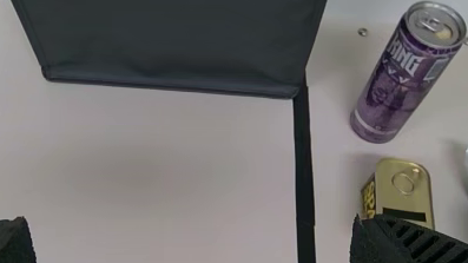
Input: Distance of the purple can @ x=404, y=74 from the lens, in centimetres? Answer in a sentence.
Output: The purple can @ x=404, y=74 is at a depth of 42.1 cm.
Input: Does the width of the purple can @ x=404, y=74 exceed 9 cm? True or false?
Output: False.
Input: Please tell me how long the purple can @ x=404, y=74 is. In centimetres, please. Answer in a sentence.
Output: The longest visible dimension of the purple can @ x=404, y=74 is 15.5 cm.
